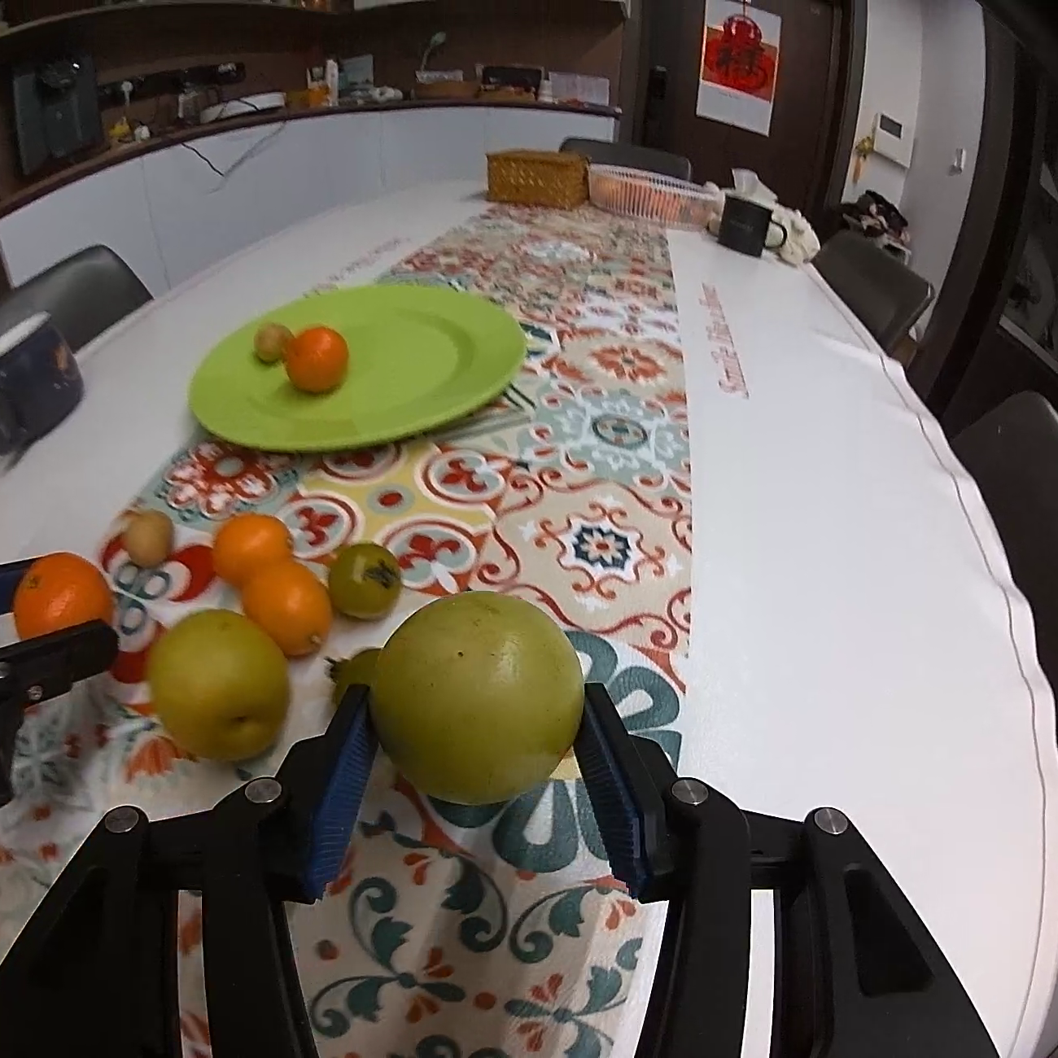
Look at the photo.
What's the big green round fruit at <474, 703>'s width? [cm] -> Roughly 4.5 centimetres.
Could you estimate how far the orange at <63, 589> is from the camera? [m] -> Roughly 0.119 metres.
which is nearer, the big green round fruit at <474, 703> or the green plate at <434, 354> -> The big green round fruit.
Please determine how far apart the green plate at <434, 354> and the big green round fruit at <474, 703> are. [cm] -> Roughly 27.6 centimetres.
